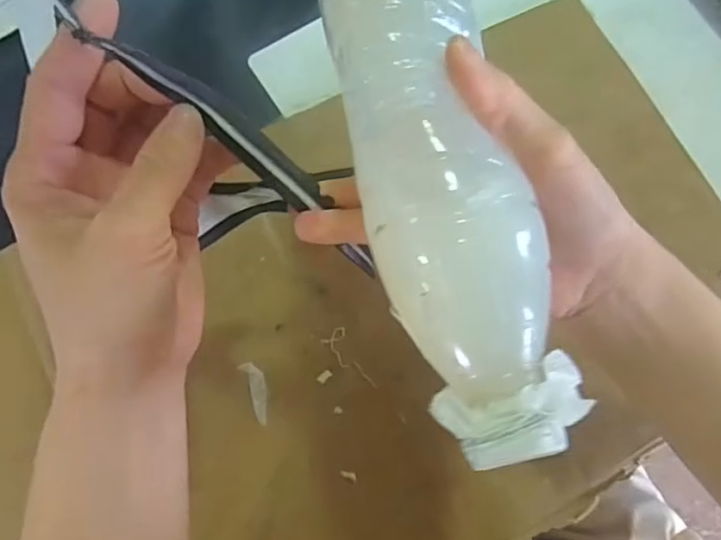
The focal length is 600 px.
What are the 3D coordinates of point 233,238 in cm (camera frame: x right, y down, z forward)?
(-7.7, -1.9, 37.2)

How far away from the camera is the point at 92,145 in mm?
242

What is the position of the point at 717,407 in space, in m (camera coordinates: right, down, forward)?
(0.160, 0.062, 0.261)

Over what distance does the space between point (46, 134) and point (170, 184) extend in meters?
0.05

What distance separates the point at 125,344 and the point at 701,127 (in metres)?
0.40

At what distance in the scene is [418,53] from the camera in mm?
221

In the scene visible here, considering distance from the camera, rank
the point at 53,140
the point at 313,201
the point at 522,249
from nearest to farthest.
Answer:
the point at 522,249 → the point at 53,140 → the point at 313,201

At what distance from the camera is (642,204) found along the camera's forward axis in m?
0.39

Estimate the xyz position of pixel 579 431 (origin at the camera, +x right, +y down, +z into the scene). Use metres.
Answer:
(0.127, 0.094, 0.344)

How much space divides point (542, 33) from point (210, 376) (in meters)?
0.31

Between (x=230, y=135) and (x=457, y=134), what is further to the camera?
(x=230, y=135)

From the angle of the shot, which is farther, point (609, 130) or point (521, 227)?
point (609, 130)

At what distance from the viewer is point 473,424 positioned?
0.18 m

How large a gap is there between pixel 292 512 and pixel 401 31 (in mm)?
255

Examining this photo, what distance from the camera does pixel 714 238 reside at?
0.38 metres

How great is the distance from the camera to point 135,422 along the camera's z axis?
0.23 m

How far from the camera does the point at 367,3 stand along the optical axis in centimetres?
23.3

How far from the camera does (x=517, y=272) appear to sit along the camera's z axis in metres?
0.20

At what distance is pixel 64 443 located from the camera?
0.23 metres

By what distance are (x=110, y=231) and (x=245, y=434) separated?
0.18 meters

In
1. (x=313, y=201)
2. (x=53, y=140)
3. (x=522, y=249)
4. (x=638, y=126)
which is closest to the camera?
(x=522, y=249)

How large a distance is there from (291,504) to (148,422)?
5.13 inches

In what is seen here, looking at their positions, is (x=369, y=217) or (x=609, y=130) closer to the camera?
(x=369, y=217)
